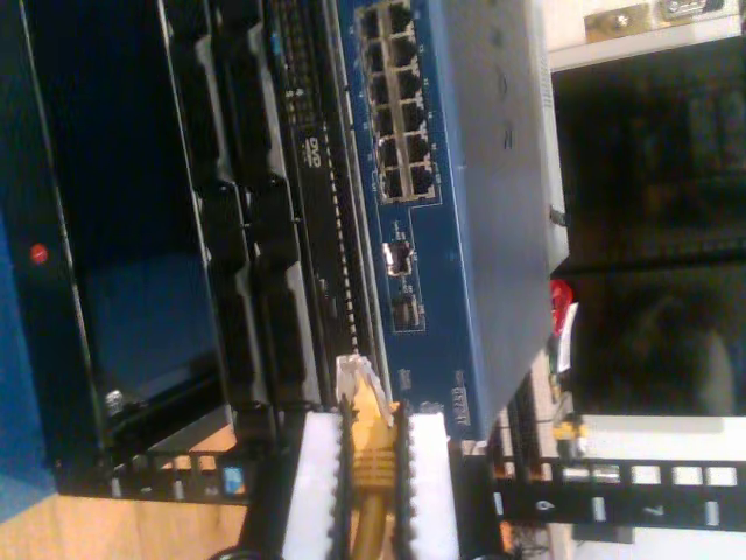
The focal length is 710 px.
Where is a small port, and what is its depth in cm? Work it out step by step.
Location: (398, 251)
Edge pixels: (398, 240), (398, 275)
Size in the image = 275 − 240 = 35 px
Real size ≈ 1.6 cm
Distance = focal length × real size / size in the image = 710 × 1.6 / 35 = 32.5 cm
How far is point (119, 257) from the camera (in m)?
0.456
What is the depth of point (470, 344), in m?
0.327
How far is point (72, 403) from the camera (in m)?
0.415
